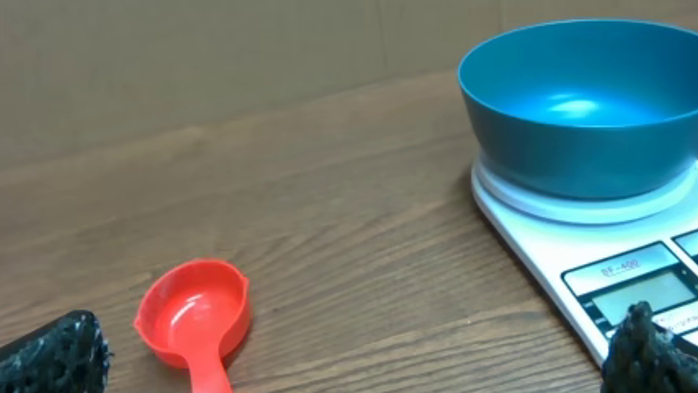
Query: Given the red scoop near column 194, row 313, is the white scale near column 692, row 248 left or right of it in the image? Answer in JSON.
Result: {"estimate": "right"}
Query: Across the image, toward the red scoop near column 194, row 313, which way does the blue bowl near column 597, row 95 need to go? Left or right? Answer in JSON.
Result: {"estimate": "left"}
Query: Judging by the image, which way, down or up, should the blue bowl near column 597, row 95 go to reach the red scoop near column 194, row 313? Answer in JSON.
Result: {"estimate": "down"}
Query: If someone slid the white scale near column 692, row 248 over to the red scoop near column 194, row 313, would it travel up or down in the frame? Answer in JSON.
Result: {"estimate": "down"}
